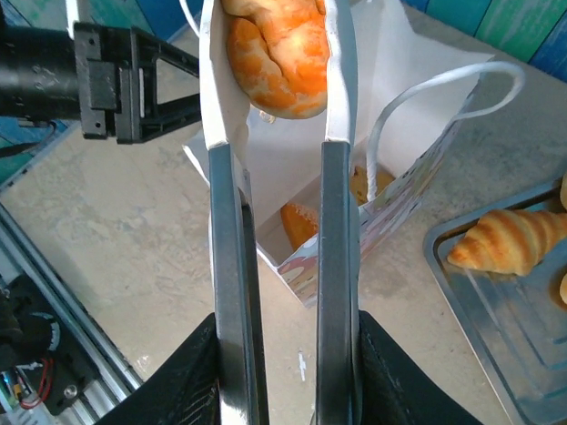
Prompt: How far from the surface at 235,328 is the surface at 97,124? Measure in cm.
Response: 18.1cm

Prompt: Which has the larger depth value, the surface at 539,133 or the surface at 275,163?
Response: The surface at 539,133

Prompt: does the surface at 235,328 exceed 3cm in distance from the camera
Yes or no?
Response: Yes

Prompt: What distance separates the surface at 536,33 from the camera? Measure in cm.
Response: 51.5cm

Prompt: Which one is closer up, the surface at 97,124 or the surface at 125,17?
Response: The surface at 97,124

